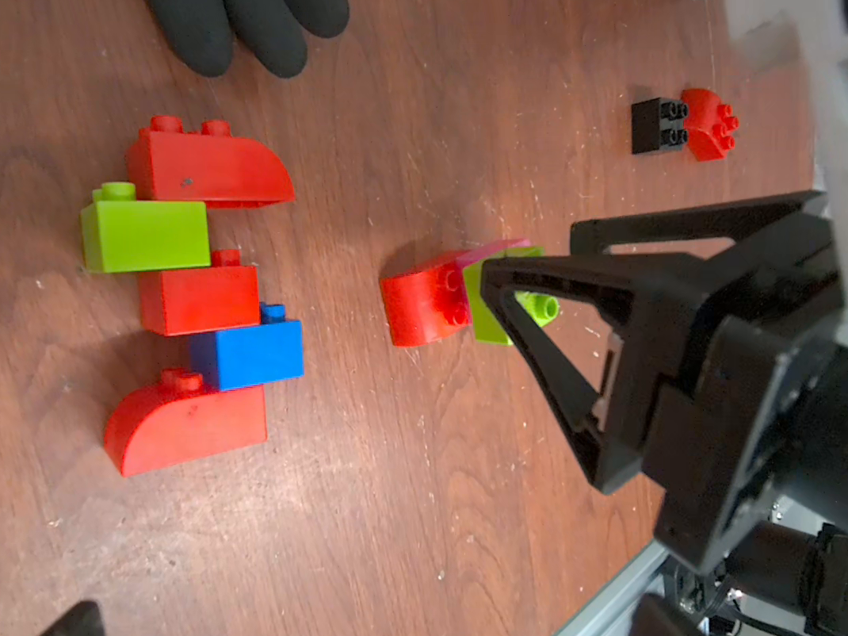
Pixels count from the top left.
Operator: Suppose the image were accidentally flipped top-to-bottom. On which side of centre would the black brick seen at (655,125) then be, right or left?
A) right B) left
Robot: A
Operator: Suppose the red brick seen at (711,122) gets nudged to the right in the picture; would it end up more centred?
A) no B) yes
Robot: A
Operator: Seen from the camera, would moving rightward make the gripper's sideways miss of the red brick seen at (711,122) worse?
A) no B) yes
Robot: A
